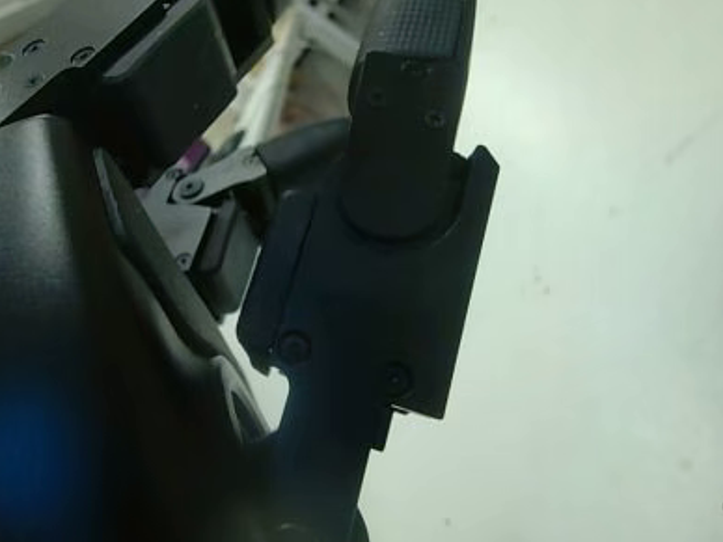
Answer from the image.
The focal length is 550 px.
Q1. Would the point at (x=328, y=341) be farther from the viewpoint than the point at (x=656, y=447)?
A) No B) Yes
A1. A

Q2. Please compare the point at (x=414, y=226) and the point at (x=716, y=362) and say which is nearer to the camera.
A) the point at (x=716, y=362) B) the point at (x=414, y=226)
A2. B

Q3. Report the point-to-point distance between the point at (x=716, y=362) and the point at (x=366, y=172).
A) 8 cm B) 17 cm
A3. B

